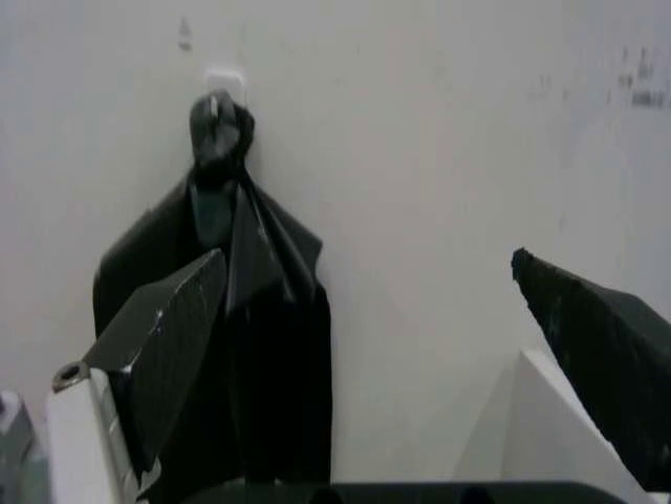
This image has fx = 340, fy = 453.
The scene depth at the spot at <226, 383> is 449 mm.
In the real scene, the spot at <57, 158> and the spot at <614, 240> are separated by 732 mm, point to point.
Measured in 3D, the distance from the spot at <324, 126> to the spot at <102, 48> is 285 mm.
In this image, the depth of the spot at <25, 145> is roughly 442 mm.
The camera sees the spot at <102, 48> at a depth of 419 mm.
